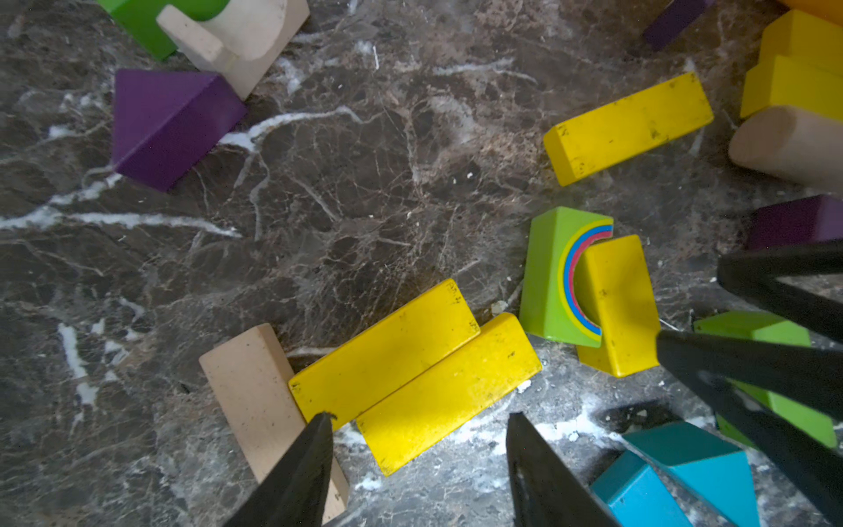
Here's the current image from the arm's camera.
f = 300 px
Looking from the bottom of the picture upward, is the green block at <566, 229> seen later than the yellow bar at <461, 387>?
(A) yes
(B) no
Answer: A
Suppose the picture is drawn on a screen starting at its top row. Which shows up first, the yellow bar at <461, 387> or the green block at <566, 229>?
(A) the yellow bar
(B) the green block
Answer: B
